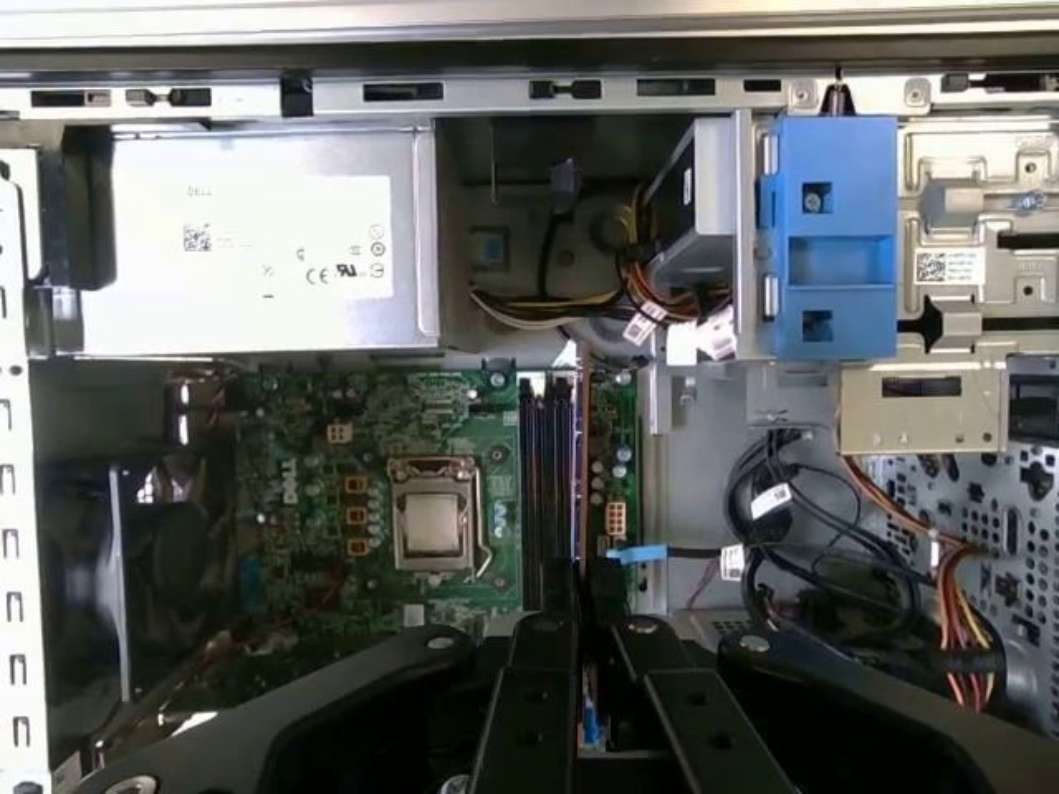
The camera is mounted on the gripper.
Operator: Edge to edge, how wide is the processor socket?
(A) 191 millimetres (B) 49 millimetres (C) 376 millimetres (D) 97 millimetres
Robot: (B)
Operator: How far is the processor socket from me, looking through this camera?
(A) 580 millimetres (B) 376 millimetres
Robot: (B)
